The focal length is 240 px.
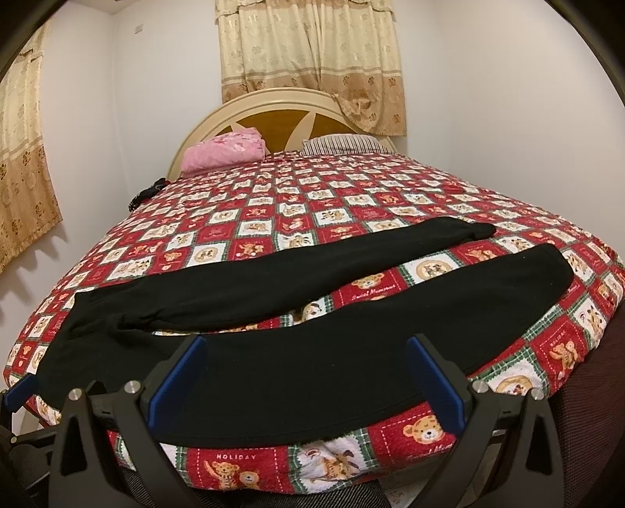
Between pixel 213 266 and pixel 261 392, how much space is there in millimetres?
231

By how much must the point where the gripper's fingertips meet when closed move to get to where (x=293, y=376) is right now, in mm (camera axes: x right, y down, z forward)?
(-12, 61, 69)

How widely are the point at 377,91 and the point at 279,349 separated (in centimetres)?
209.4

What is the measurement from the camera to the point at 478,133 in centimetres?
125.6

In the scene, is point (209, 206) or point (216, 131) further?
point (216, 131)

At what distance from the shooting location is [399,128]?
169.1 cm

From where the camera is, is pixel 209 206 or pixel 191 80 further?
pixel 191 80

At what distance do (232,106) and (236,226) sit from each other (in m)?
1.647

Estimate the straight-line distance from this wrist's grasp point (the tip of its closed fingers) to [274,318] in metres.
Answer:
0.145

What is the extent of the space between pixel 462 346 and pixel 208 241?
45.3 centimetres

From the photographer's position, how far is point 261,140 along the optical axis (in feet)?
4.961

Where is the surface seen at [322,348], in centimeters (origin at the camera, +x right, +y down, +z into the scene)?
(1.6, 7.7, 22.0)

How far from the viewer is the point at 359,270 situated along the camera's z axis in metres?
0.296

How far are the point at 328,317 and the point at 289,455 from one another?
0.144 m

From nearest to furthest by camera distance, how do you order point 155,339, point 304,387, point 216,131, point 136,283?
point 304,387
point 155,339
point 136,283
point 216,131

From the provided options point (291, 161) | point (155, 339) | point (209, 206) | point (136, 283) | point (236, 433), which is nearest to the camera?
point (236, 433)

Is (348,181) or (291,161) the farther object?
(291,161)

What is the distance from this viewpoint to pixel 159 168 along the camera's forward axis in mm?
1751

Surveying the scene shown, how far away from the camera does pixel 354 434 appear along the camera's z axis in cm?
15.1

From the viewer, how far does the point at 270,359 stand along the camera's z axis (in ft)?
0.706

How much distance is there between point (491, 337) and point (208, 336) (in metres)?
0.301

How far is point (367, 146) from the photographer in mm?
1477

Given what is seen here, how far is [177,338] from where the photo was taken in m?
0.240

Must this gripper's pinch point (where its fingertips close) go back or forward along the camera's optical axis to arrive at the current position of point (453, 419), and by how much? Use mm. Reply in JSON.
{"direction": "back", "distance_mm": 72}

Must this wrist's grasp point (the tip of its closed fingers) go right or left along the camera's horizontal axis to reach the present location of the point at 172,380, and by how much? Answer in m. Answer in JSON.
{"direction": "left", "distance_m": 0.050}

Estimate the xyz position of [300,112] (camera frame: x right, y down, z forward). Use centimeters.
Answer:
(-4.3, -122.3, 161.7)

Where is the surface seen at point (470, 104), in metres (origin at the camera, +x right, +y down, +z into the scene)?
(1.283, -1.267, 1.211)
